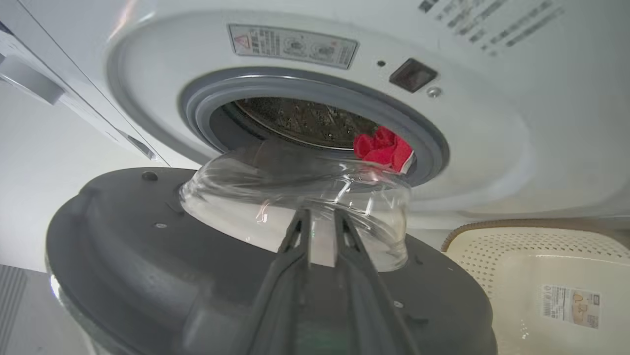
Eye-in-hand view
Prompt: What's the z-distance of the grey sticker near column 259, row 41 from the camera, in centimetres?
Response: 15.4 centimetres

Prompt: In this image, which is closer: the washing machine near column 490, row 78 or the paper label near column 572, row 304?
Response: the washing machine

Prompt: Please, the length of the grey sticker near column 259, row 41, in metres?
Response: 0.081 metres

